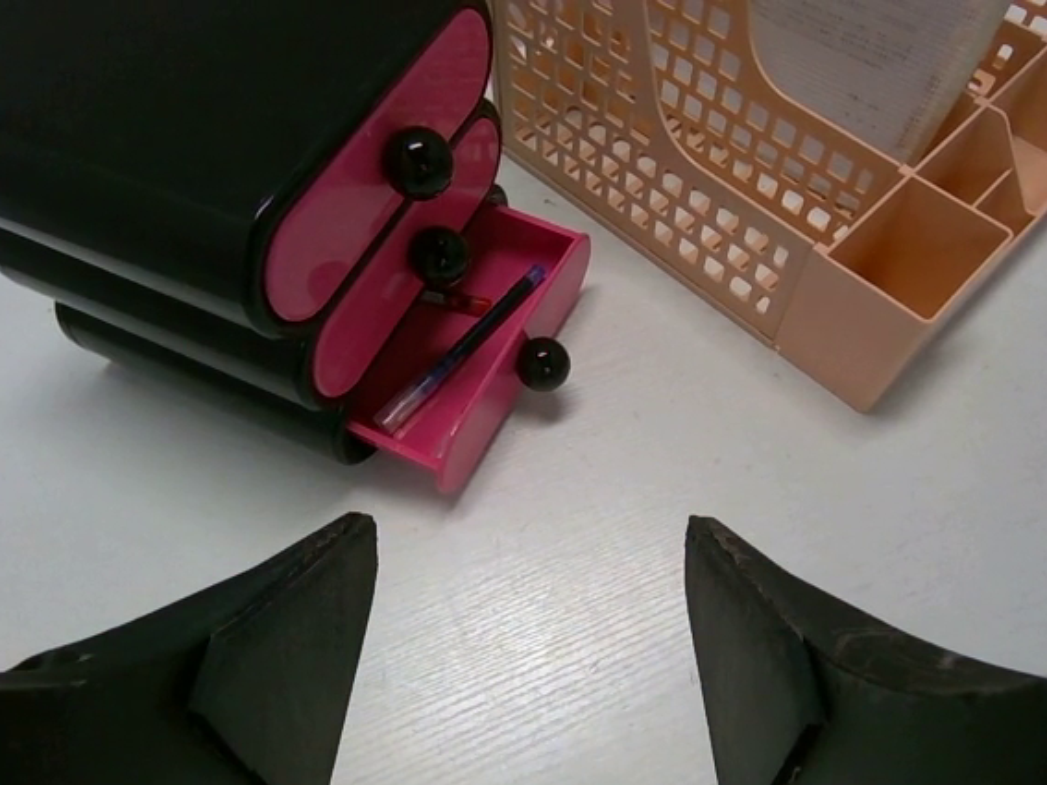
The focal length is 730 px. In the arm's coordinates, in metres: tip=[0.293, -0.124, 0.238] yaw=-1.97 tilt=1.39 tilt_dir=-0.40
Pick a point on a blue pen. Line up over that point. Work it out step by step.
Blue pen: pixel (405, 405)
Going straight down, the gripper lands at: (540, 716)
Offset right in the picture ~ -0.077 m
Offset up in the picture ~ 0.161 m
Picture right, in the arm's axes = (cos(yaw), sin(yaw)) = (cos(-1.97), sin(-1.97)) = (-0.389, -0.921)
Picture up, in the arm's axes = (-sin(yaw), cos(yaw)) = (0.921, -0.389)
Move = offset right * picture right + offset up * picture up = -0.077 * (-0.389, -0.921) + 0.161 * (0.921, -0.389) = (0.178, 0.008) m
New position = tip + move = (0.293, -0.124) + (0.178, 0.008) = (0.471, -0.116) m
Distance to move = sqrt(0.178**2 + 0.008**2) = 0.178 m
Already lined up (within 0.02 m)? 0.178 >= 0.02, so no
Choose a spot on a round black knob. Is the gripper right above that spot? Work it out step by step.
Round black knob: pixel (543, 361)
Going straight down, the gripper lands at: (540, 716)
Offset right in the picture ~ 0.000 m
Offset up in the picture ~ 0.176 m
Picture right, in the arm's axes = (cos(yaw), sin(yaw)) = (cos(-1.97), sin(-1.97)) = (-0.389, -0.921)
Picture up, in the arm's axes = (-sin(yaw), cos(yaw)) = (0.921, -0.389)
Move = offset right * picture right + offset up * picture up = 0.000 * (-0.389, -0.921) + 0.176 * (0.921, -0.389) = (0.162, -0.068) m
New position = tip + move = (0.293, -0.124) + (0.162, -0.068) = (0.455, -0.192) m
Distance to move = sqrt(0.162**2 + (-0.068)**2) = 0.176 m
Lined up (within 0.02 m)? 0.176 >= 0.02, so no
